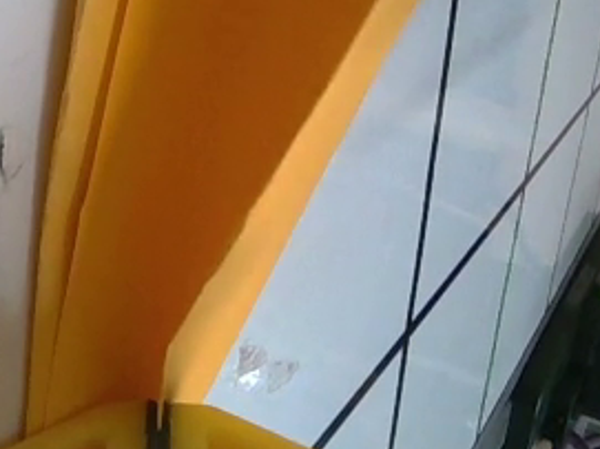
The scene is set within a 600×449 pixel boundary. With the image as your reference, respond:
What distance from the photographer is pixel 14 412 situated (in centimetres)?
8.1

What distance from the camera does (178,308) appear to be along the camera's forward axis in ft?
0.28

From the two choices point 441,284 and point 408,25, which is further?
point 441,284

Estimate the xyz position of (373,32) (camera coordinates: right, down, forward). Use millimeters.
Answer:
(7, -18, 80)

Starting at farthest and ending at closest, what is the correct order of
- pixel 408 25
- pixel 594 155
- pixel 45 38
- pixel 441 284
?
pixel 594 155, pixel 441 284, pixel 408 25, pixel 45 38

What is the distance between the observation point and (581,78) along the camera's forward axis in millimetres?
335

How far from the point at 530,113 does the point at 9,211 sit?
8.55 inches

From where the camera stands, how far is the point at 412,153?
0.564ft

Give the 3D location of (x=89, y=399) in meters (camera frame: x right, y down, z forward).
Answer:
(-0.021, 0.017, 0.087)

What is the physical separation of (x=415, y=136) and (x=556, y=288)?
27.4 centimetres

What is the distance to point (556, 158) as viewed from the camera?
13.00 inches

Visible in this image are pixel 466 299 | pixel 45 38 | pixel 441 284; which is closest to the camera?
pixel 45 38

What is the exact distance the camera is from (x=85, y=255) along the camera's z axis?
8.0 centimetres

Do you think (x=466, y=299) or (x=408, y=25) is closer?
(x=408, y=25)

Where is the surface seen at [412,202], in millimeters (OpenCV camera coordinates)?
(22, -5, 181)

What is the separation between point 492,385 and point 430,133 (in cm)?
17.6

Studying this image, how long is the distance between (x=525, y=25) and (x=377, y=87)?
101 millimetres

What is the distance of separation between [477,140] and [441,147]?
1.17 inches

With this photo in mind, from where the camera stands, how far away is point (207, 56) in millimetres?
77

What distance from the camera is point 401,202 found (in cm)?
17.4

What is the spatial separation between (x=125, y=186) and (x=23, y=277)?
0.01m

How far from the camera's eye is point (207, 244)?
8.3 cm

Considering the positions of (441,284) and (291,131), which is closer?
(291,131)
